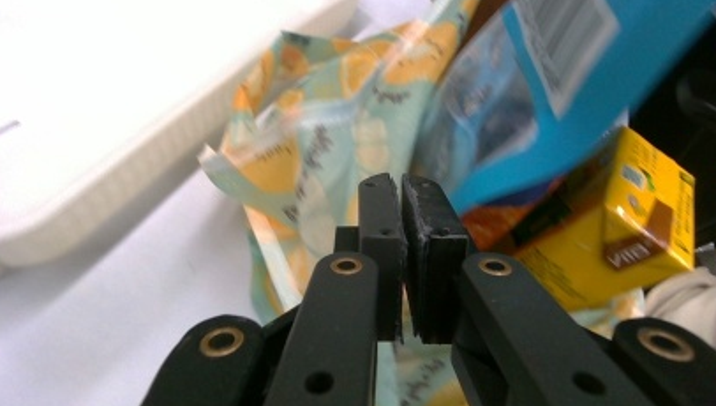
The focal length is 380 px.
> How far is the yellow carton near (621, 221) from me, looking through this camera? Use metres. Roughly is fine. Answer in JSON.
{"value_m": 0.14}
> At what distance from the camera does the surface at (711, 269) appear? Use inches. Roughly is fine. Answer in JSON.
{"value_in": 16}
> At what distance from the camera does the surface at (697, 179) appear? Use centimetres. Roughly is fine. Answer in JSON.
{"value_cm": 41}
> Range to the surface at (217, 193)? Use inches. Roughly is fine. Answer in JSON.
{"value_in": 8}
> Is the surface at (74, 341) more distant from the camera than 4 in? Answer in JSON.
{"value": true}
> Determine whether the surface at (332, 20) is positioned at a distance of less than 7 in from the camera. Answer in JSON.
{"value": false}
